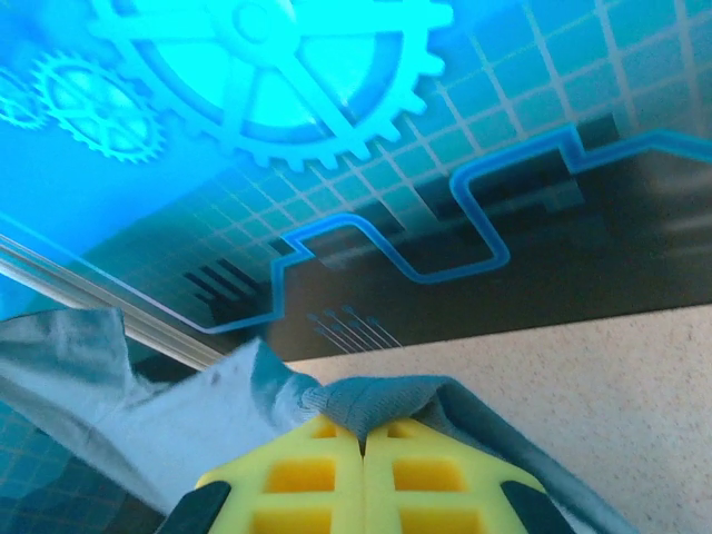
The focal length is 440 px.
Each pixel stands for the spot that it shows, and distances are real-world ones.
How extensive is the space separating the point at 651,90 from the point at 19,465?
0.908 metres

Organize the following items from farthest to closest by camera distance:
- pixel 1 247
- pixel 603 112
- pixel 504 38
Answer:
pixel 1 247
pixel 603 112
pixel 504 38

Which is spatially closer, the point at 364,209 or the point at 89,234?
the point at 364,209

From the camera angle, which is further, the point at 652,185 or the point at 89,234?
the point at 89,234

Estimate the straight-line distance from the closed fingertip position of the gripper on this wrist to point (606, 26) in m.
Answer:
0.313

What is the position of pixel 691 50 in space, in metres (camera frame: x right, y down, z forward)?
(0.217, -0.144, 0.281)

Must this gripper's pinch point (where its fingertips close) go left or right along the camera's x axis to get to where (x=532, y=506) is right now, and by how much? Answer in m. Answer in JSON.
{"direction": "right", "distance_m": 0.021}

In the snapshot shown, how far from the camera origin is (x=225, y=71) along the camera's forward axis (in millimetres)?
362

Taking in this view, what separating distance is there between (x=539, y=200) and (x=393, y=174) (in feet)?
0.458

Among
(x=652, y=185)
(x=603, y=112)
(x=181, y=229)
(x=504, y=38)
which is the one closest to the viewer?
(x=504, y=38)

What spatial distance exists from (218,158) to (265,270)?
0.199m

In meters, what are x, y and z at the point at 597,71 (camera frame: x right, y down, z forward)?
(0.169, -0.141, 0.303)

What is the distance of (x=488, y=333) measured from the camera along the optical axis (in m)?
0.623

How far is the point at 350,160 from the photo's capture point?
0.416 meters

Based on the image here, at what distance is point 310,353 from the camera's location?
0.814 metres

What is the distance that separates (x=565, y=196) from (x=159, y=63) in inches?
14.83

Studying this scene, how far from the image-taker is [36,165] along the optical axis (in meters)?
0.513

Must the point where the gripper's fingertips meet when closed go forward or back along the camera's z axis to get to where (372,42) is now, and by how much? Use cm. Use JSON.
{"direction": "forward", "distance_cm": 22.6}

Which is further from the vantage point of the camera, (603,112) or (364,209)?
(364,209)

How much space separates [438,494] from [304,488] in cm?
2.4

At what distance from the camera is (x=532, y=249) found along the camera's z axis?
0.466 metres

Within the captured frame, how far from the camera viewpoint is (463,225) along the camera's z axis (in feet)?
1.500

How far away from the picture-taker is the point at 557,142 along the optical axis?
13.98 inches

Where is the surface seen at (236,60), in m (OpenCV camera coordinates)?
(-0.099, -0.171, 0.352)

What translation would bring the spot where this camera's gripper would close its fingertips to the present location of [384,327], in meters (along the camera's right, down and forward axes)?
(0.040, 0.052, 0.581)

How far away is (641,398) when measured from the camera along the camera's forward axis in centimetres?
46.5

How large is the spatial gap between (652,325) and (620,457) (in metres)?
0.156
